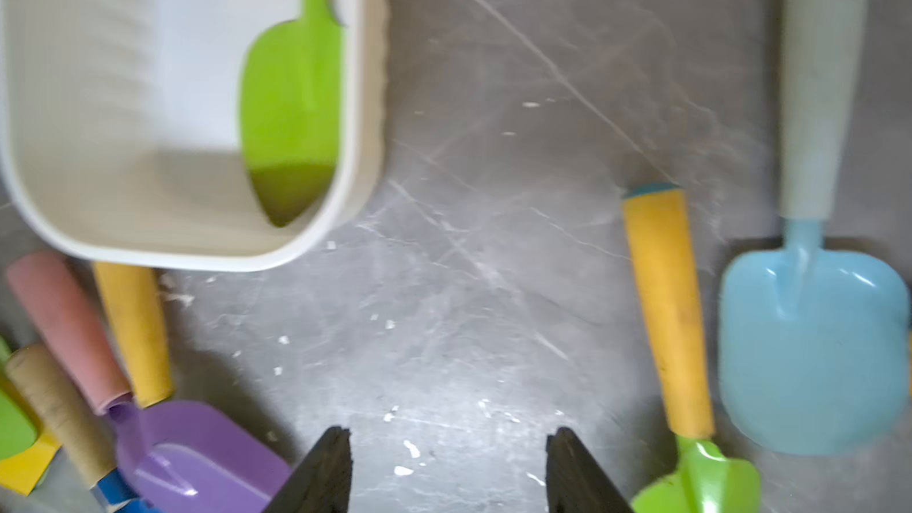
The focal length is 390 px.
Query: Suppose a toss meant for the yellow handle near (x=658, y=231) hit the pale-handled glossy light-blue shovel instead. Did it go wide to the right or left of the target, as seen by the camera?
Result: right
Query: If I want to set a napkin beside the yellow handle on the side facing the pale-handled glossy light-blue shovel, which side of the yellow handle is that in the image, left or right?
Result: right
